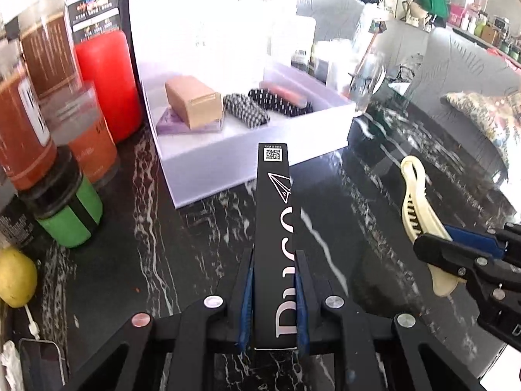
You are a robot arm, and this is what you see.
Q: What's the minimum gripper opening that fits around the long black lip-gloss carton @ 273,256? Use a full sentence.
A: The width across the long black lip-gloss carton @ 273,256 works out to 18 mm.
